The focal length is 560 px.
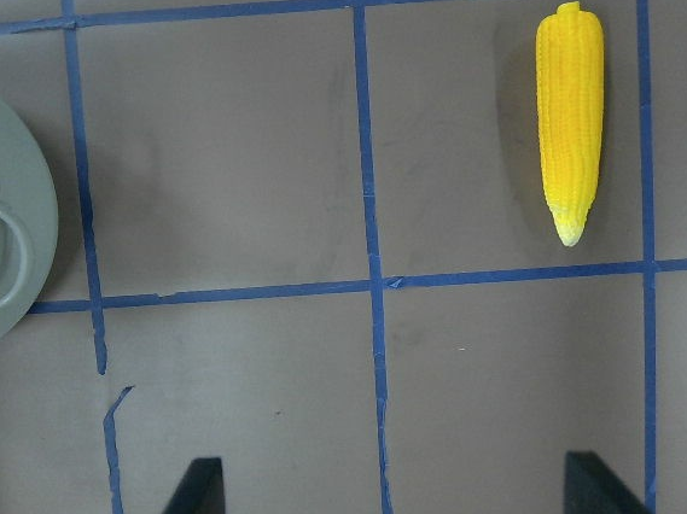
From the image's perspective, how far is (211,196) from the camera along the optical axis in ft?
1.571

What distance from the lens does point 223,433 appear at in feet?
1.626

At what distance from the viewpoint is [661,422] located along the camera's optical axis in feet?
1.609

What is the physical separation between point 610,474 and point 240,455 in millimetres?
418

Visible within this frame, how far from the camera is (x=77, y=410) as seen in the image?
0.496 metres

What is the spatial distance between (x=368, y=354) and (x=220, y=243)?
0.526ft

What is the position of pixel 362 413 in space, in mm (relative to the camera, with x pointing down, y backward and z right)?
(138, -492, 17)

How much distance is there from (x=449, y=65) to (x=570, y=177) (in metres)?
0.135

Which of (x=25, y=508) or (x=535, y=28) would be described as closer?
(x=535, y=28)

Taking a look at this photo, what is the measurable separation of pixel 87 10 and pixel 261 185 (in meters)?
0.202

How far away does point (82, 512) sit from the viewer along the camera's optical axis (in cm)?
50.3

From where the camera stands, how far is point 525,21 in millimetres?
464

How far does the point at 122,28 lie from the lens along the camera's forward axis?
46.9 cm

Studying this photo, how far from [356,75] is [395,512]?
0.384 m

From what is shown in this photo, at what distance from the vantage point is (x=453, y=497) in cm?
49.7

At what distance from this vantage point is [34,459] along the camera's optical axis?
0.500 m

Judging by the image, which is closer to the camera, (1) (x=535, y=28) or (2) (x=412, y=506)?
(1) (x=535, y=28)

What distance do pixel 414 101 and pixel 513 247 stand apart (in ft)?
0.491

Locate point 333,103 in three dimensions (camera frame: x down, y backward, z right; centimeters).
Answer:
(-12.9, -47.1, -0.8)

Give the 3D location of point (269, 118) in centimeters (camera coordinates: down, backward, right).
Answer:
(-11.6, -47.3, -6.2)

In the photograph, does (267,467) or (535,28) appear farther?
(267,467)
